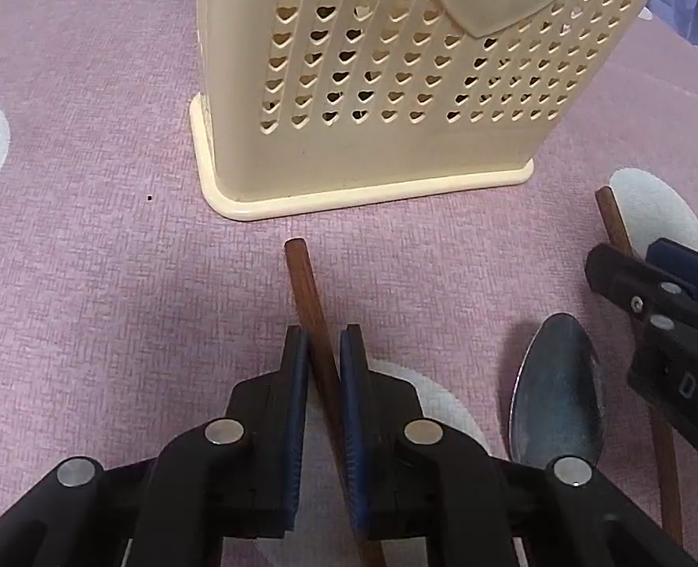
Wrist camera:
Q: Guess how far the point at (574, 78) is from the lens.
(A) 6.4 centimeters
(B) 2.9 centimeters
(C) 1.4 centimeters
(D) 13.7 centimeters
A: (D)
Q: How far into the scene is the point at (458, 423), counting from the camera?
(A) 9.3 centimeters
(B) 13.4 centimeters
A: (B)
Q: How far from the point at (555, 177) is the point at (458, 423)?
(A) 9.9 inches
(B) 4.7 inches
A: (B)
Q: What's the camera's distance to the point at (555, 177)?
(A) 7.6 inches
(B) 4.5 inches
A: (A)
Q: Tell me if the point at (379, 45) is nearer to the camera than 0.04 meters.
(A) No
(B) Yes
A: (A)
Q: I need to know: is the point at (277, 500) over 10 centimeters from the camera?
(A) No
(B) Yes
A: (A)
